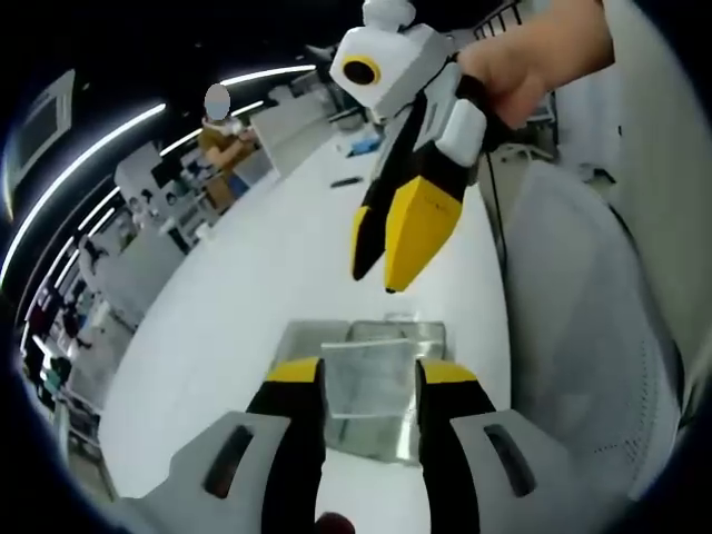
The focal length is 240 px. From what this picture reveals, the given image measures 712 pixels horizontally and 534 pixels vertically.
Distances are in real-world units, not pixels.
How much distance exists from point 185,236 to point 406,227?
301.0 cm

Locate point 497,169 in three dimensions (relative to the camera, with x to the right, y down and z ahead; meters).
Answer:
(1.332, -0.903, 2.018)

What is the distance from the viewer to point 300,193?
843mm

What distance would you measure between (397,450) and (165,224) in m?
3.04

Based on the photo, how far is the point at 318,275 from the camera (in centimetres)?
45.7

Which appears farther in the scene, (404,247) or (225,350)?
(225,350)

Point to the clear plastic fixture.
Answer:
(389, 334)

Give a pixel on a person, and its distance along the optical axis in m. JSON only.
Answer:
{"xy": [228, 139], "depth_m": 1.205}

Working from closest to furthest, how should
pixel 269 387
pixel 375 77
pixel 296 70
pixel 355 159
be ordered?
pixel 269 387
pixel 375 77
pixel 355 159
pixel 296 70

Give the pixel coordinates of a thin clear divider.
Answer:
(367, 384)

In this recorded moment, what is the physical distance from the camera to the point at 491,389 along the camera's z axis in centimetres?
21.0

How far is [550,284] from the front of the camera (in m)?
0.22

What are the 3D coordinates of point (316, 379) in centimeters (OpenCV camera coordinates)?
(-2.0, 4.8, 8.3)

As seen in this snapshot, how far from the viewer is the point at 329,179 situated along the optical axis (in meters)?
0.84

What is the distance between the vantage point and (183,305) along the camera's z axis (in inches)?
22.68

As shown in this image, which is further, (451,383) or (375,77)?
(375,77)

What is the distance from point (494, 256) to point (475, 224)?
0.306ft

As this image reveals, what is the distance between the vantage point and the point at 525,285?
265 millimetres

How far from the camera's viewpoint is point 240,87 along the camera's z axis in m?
3.25

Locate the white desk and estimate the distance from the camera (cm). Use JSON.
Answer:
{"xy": [245, 300], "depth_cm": 47.7}

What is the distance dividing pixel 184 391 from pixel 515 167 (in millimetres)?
2808
